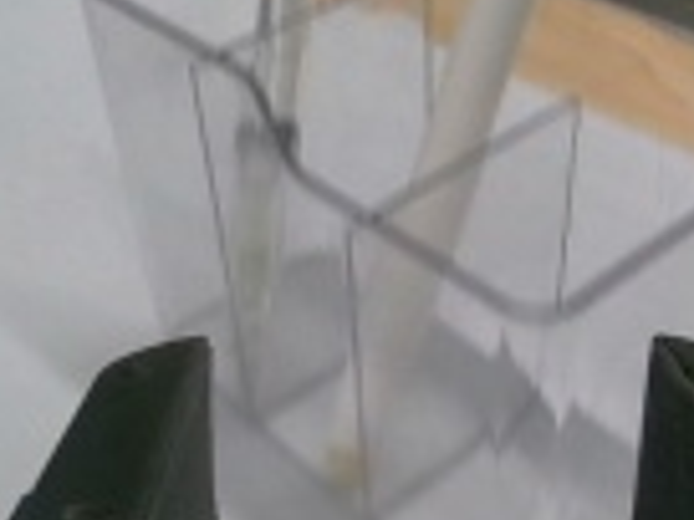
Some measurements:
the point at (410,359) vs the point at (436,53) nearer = the point at (410,359)
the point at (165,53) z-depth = 8.2 inches
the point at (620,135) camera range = 8.3 inches
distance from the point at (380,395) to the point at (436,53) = 3.1 inches
